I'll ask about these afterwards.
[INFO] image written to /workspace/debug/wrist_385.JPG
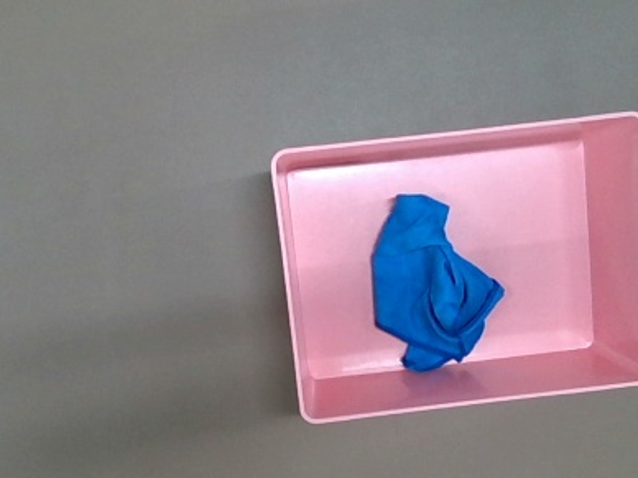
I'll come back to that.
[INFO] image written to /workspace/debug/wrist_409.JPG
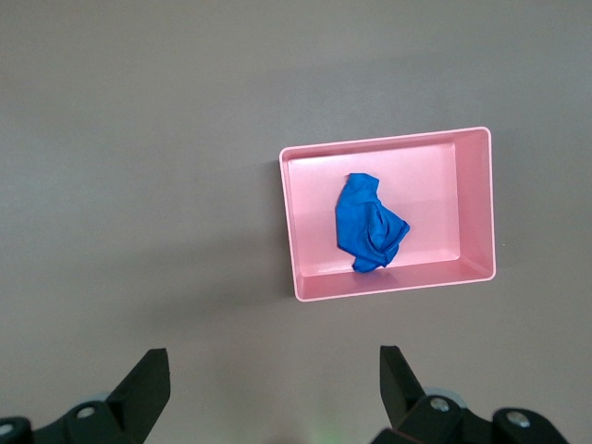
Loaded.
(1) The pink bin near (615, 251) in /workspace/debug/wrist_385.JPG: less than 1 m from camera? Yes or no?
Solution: Yes.
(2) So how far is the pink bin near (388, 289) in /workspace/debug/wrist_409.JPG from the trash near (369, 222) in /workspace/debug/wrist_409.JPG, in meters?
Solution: 0.115 m.
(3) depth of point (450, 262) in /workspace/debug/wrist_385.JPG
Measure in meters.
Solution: 0.598 m.
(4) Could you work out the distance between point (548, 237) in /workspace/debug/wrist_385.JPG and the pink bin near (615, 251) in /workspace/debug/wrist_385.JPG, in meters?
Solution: 0.067 m.
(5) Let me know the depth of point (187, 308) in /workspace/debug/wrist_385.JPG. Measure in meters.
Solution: 0.640 m.
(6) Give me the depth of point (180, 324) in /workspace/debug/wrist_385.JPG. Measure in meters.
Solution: 0.641 m.
